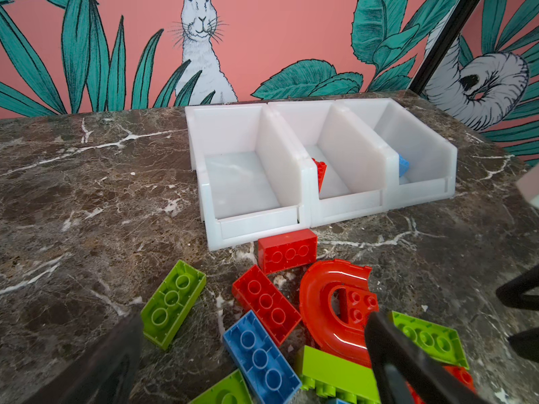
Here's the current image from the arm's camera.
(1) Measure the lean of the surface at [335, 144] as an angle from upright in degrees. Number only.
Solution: 1
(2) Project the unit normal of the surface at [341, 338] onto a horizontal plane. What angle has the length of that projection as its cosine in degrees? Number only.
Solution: 83
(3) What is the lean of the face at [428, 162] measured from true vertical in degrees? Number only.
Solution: 2
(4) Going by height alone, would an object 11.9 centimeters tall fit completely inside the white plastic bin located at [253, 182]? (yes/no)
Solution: No
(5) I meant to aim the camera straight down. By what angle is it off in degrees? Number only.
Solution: 42
